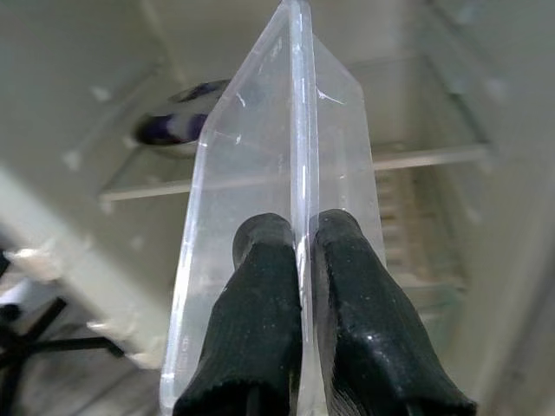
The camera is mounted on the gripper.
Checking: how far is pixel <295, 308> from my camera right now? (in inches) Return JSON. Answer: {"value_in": 2.4}
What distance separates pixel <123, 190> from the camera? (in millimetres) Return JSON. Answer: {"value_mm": 364}
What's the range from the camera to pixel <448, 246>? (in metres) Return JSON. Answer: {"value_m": 0.389}
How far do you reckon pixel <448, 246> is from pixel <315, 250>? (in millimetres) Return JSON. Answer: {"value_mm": 356}
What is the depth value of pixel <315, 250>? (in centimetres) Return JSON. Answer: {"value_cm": 8.4}
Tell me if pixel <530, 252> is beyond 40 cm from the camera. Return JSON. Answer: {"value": false}
